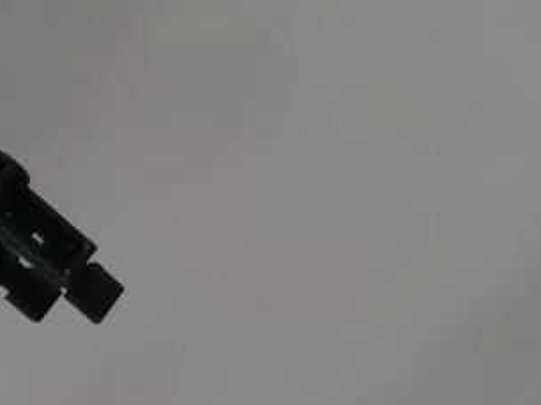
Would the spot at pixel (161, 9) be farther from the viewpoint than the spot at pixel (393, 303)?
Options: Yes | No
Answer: Yes
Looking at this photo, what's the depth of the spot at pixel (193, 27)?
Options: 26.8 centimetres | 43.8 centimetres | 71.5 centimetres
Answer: 71.5 centimetres
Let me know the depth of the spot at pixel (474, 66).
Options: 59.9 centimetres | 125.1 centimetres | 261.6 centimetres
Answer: 59.9 centimetres
